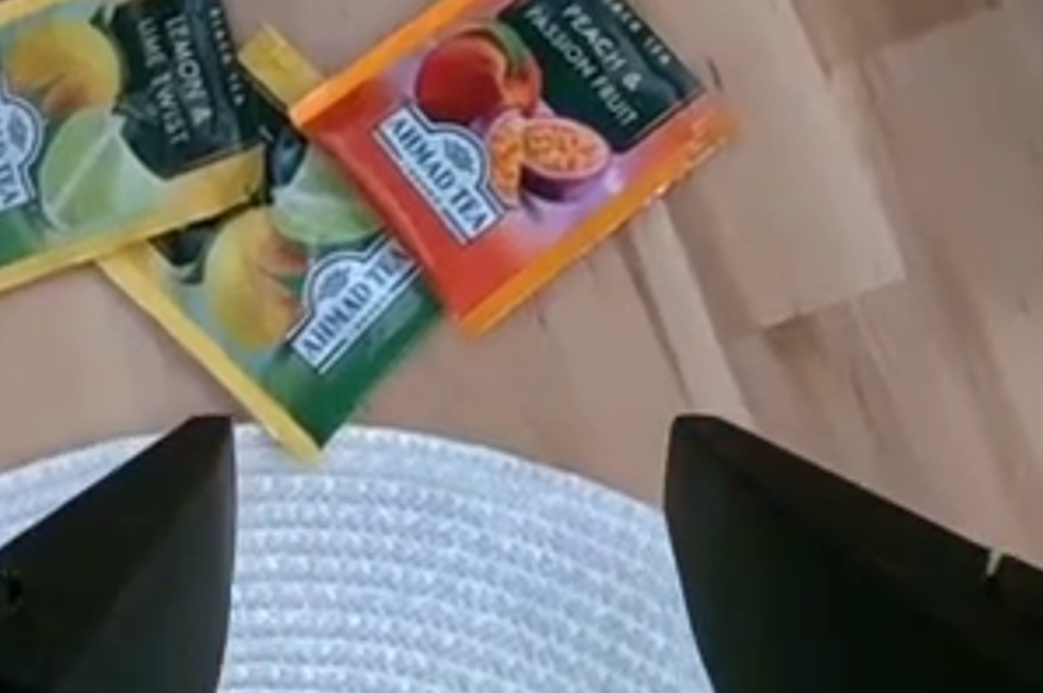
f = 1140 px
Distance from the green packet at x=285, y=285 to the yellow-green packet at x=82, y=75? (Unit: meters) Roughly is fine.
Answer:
0.07
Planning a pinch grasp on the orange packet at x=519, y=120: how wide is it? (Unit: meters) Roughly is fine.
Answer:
0.07
